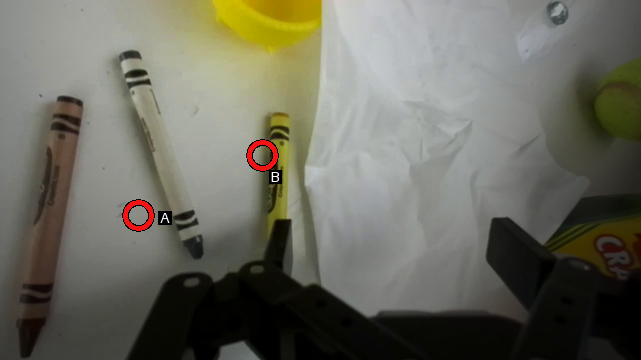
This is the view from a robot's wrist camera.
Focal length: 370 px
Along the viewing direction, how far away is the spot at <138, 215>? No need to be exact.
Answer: 15cm.
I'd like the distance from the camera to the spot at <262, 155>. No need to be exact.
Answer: 17cm.
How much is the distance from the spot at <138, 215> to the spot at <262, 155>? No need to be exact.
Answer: 6cm.
